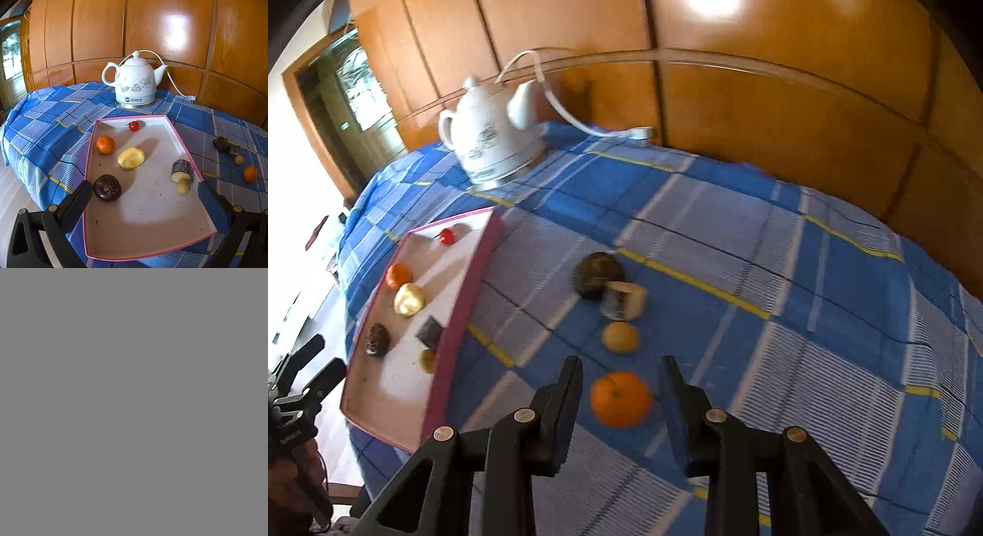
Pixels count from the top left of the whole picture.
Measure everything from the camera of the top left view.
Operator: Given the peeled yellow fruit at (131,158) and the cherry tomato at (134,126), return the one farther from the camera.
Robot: the cherry tomato
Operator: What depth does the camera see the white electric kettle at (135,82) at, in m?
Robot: approximately 0.381 metres
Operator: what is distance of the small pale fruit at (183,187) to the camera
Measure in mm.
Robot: approximately 178 millimetres
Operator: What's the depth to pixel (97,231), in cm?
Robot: approximately 13.9 centimetres
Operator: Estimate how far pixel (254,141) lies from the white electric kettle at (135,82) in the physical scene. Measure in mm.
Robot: approximately 478 millimetres
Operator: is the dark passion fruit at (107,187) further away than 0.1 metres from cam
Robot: yep
